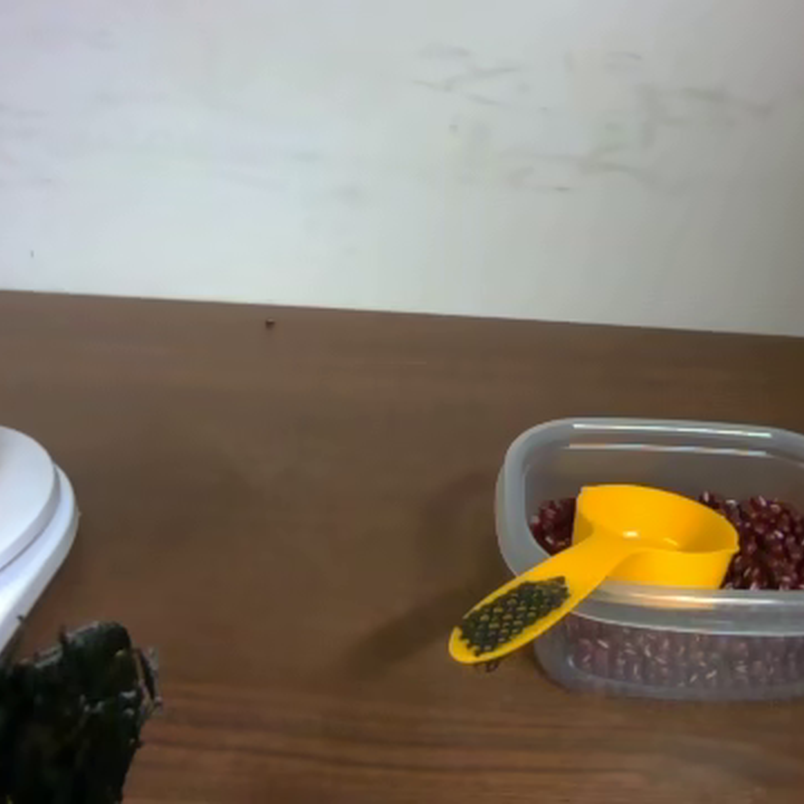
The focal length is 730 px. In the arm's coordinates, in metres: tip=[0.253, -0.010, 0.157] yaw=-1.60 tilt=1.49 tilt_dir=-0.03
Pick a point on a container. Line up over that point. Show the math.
Container: at (711, 657)
Spot straight below the gripper: below the picture
Error right in the picture: about 0.090 m
Error up in the picture: about 0.126 m
Picture right, in the arm's axes = (cos(yaw), sin(yaw)) = (cos(-1.60), sin(-1.60)) = (-0.029, -1.000)
Picture up, in the arm's axes = (-sin(yaw), cos(yaw)) = (1.000, -0.029)
Move = error right * picture right + error up * picture up = 0.090 * (-0.029, -1.000) + 0.126 * (1.000, -0.029) = (0.123, -0.094) m
Goal = tip + move = (0.253, -0.010) + (0.123, -0.094) = (0.376, -0.104) m
Distance to move = sqrt(0.123^2 + (-0.094)^2) = 0.155 m
Lined up to begin with (within 0.02 m)? 0.155 >= 0.02, so no
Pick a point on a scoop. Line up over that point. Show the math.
Scoop: at (610, 561)
Spot straight below the gripper: below the picture
Error right in the picture: about 0.046 m
Error up in the picture: about 0.126 m
Picture right, in the arm's axes = (cos(yaw), sin(yaw)) = (cos(-1.60), sin(-1.60)) = (-0.029, -1.000)
Picture up, in the arm's axes = (-sin(yaw), cos(yaw)) = (1.000, -0.029)
Move = error right * picture right + error up * picture up = 0.046 * (-0.029, -1.000) + 0.126 * (1.000, -0.029) = (0.125, -0.050) m
Goal = tip + move = (0.253, -0.010) + (0.125, -0.050) = (0.378, -0.060) m
Distance to move = sqrt(0.125^2 + (-0.050)^2) = 0.135 m
Lined up to begin with (within 0.02 m)? 0.135 >= 0.02, so no
